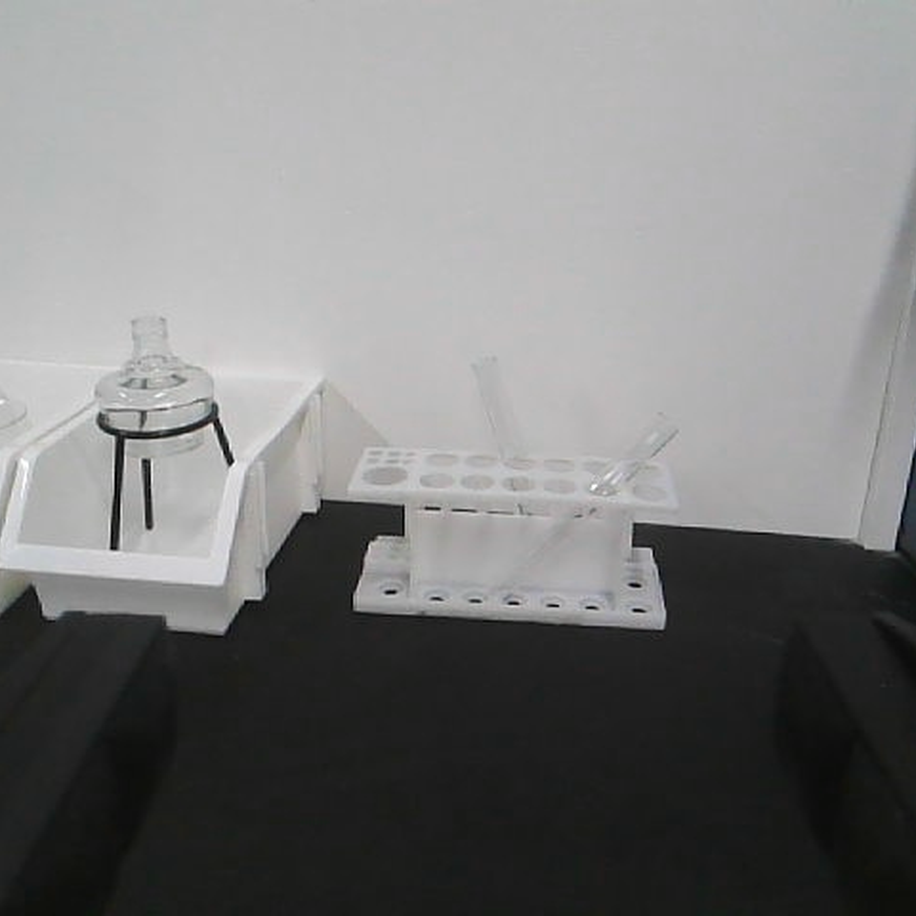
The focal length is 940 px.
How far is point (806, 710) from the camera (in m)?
0.104
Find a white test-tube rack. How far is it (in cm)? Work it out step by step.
Position in the image: (510, 539)
Opposite edges: (506, 619), (515, 459)
Apparent size = sqrt((515 - 506)**2 + (619 - 459)**2) = 160 px
True size ~ 11.0 cm
Depth = focal length * true size / apparent size = 940 * 11.0 / 160 = 64.6 cm
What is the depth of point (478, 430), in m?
0.776
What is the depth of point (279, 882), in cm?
44.6
